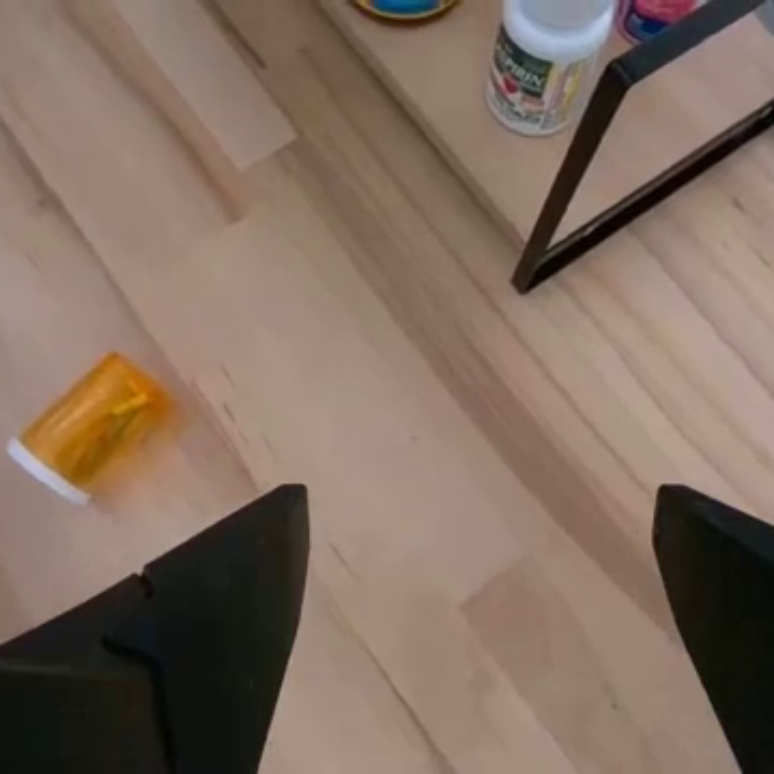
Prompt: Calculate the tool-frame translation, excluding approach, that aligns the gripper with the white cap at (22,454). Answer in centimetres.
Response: The in-plane displacement from the gripper axis to the white cap at (22,454) amounts to 19.4cm to the left and 8.2cm down.

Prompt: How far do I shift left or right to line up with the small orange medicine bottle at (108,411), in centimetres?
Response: Around 16.4cm to the left.

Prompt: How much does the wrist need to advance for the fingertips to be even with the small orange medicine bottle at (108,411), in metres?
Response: 0.216m more.

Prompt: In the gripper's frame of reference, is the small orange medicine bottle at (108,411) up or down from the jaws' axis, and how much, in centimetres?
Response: The up/down offset of the small orange medicine bottle at (108,411) from the tool axis, in the gripper frame, is 7.1cm down.

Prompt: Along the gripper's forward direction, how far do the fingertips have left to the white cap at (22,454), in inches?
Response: 7.5in in the pointing direction.

